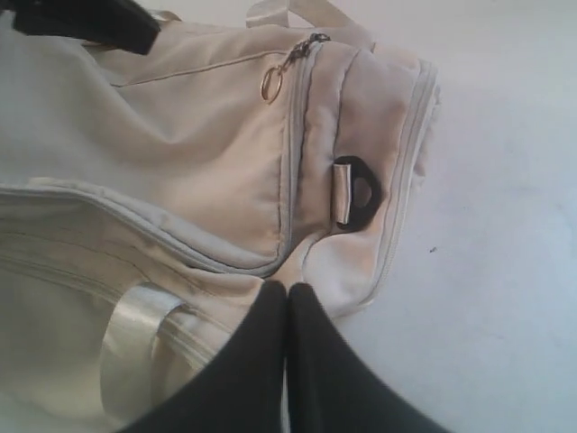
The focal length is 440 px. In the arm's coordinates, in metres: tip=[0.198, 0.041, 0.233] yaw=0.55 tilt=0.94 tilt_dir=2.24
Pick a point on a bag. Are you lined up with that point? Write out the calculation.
Bag: at (175, 178)
Spot straight below the gripper: (329, 420)
Offset right in the picture: about -0.102 m
Offset up in the picture: about 0.151 m
Picture right, in the arm's axes = (cos(yaw), sin(yaw)) = (cos(0.55), sin(0.55)) = (0.853, 0.523)
Picture up, in the arm's axes = (-sin(yaw), cos(yaw)) = (-0.523, 0.853)
Move = offset right * picture right + offset up * picture up = -0.102 * (0.853, 0.523) + 0.151 * (-0.523, 0.853) = (-0.166, 0.075) m
New position = tip + move = (0.198, 0.041) + (-0.166, 0.075) = (0.032, 0.116) m
Length of the move = sqrt((-0.166)^2 + 0.075^2) = 0.182 m
Lined up (within 0.02 m)? 0.182 >= 0.02, so no
